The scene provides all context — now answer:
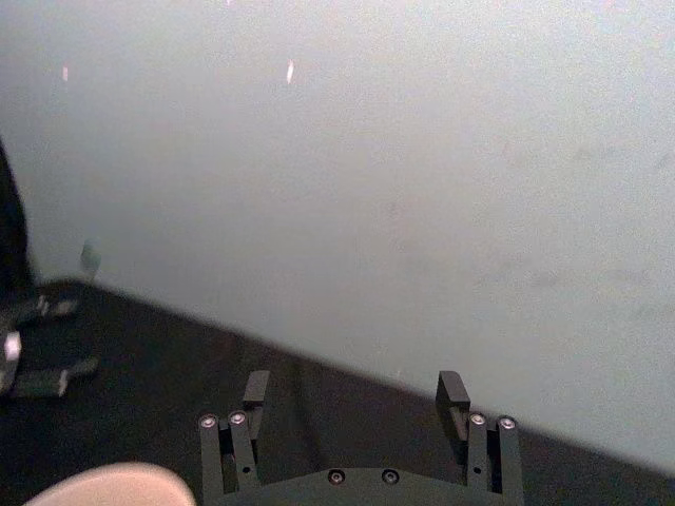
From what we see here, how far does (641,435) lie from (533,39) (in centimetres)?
38.1

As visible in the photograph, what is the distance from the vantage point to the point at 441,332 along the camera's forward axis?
0.468 metres

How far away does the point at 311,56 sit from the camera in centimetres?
44.2

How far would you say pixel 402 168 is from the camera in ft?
1.414

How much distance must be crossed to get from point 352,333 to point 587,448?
27.5 cm

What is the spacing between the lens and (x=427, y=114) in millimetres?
402

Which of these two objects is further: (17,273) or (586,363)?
(17,273)

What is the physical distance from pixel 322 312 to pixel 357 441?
6.77 inches

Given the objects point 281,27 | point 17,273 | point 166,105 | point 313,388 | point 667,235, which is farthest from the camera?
point 17,273

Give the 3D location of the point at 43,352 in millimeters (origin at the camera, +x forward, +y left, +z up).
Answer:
(574, 407, -139)

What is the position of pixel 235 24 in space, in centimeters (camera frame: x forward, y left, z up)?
(47.4, 11.4, 26.3)

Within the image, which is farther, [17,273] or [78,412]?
[17,273]

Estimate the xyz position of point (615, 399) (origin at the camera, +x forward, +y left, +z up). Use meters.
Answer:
(0.397, -0.271, -0.141)

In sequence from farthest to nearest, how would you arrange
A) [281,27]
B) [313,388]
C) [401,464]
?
1. [313,388]
2. [281,27]
3. [401,464]

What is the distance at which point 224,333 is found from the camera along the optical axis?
2.030ft

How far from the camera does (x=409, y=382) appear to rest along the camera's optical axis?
1.670ft

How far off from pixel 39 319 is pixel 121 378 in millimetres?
158

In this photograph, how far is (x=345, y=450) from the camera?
1.343 feet

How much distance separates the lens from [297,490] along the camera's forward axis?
0.104m

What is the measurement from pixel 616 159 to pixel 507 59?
0.404 feet

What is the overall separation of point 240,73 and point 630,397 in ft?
1.760

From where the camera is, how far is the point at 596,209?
35.7 centimetres
